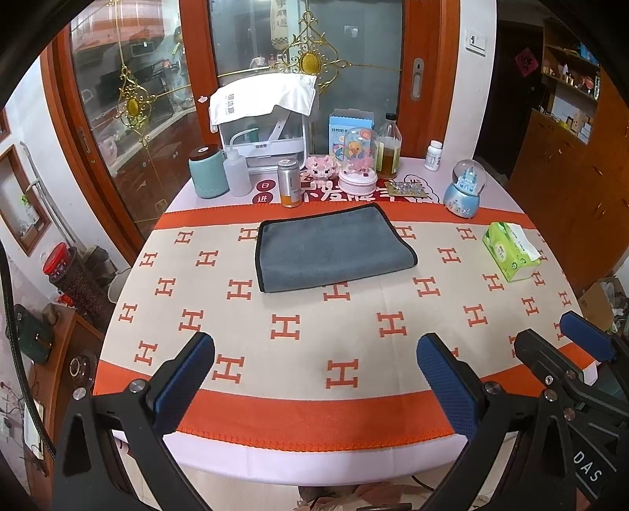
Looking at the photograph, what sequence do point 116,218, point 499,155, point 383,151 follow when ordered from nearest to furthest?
point 383,151 < point 116,218 < point 499,155

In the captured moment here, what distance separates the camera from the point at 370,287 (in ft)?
1.40

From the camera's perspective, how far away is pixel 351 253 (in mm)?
459

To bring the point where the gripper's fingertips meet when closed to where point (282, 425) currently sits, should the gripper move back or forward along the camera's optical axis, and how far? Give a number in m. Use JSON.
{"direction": "forward", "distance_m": 0.150}

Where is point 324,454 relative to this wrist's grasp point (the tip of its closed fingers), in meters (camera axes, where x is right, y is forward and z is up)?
(0.016, 0.122, -0.218)

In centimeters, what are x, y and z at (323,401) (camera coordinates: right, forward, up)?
(1.5, 30.4, -19.1)

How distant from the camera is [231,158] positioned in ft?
1.82

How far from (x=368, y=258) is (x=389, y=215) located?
0.562 ft

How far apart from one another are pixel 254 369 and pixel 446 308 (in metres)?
0.34

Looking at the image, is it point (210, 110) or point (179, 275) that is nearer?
point (179, 275)

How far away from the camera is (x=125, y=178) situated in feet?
2.81

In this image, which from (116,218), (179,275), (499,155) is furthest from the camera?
(499,155)

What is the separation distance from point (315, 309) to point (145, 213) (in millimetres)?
1142

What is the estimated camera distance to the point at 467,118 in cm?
62.9

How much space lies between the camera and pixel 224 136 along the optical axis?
0.59 m

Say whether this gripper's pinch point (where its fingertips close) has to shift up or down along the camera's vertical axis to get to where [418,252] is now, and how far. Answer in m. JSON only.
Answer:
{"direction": "up", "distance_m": 0.063}

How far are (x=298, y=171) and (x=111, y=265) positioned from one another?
1.47 metres

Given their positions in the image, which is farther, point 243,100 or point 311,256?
point 243,100

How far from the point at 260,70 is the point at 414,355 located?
2.832ft

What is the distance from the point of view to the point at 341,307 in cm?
40.2

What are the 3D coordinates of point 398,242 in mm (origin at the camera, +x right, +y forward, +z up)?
(172, 466, 49)

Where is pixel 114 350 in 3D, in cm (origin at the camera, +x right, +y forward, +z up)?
(-39.6, 33.9, -16.8)

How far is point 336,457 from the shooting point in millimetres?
250

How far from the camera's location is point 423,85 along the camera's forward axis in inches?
22.83

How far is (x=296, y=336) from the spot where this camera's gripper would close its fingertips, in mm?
253

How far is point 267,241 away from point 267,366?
25.2 cm

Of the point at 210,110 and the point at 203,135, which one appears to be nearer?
the point at 210,110
